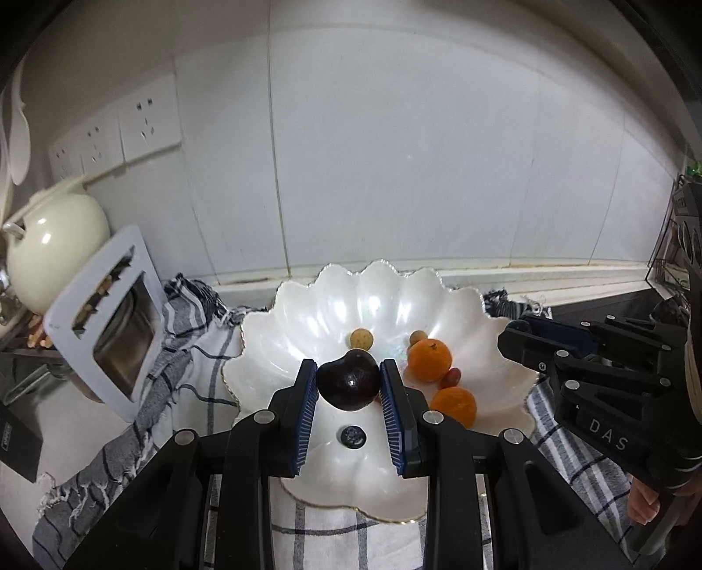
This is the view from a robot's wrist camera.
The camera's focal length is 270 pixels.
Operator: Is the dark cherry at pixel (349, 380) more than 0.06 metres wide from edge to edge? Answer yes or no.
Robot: No
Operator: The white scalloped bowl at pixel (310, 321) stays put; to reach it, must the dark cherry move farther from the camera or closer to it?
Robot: Farther
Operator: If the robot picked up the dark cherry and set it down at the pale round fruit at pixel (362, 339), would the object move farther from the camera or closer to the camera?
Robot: Farther
